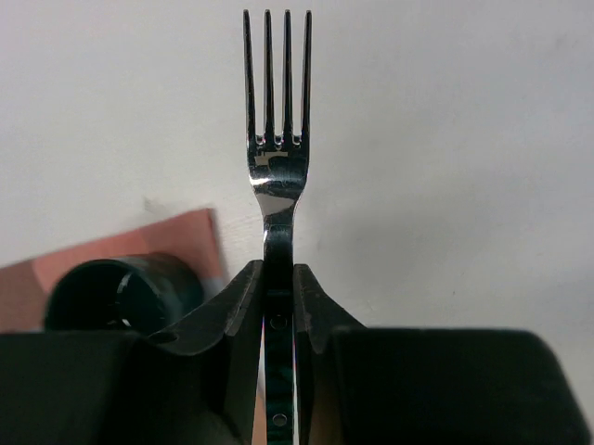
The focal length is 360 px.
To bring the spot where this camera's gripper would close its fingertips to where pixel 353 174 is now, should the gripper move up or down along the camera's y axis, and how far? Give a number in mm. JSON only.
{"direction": "up", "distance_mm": 43}

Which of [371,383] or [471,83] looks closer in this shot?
[371,383]

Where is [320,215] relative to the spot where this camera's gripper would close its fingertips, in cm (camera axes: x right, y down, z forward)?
(1.9, -2.3, 3.3)

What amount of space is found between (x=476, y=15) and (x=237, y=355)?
17.3 centimetres

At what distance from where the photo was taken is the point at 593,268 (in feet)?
0.566

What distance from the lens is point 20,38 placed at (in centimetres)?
18.3

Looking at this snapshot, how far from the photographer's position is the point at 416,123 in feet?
0.556

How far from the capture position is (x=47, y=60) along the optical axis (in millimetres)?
184

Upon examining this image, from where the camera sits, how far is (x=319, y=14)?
16.5 cm

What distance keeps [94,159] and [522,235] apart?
221 mm

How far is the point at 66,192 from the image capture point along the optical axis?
0.642ft

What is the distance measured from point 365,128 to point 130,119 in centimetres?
11.9

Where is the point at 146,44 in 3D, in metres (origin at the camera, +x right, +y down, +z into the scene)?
(-0.072, -0.090, 0.177)

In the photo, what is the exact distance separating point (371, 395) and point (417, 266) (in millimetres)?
161

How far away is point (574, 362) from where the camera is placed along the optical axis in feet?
0.597

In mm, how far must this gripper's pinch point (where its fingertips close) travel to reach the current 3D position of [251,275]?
27

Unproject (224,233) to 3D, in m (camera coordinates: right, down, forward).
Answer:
(-0.036, 0.002, 0.190)

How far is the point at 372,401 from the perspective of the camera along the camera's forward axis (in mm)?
30

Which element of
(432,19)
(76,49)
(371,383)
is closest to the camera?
(371,383)

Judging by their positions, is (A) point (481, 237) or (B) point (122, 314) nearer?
(A) point (481, 237)

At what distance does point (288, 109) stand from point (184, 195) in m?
0.087

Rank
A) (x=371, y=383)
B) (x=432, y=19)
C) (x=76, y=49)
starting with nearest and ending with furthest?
(x=371, y=383), (x=432, y=19), (x=76, y=49)

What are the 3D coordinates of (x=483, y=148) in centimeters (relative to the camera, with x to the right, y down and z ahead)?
(8.9, -3.7, 16.8)

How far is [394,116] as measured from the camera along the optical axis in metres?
0.170

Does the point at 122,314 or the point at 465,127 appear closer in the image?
the point at 465,127

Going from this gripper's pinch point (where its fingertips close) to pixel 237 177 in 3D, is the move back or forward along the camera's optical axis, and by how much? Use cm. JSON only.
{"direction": "forward", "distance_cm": 3.5}
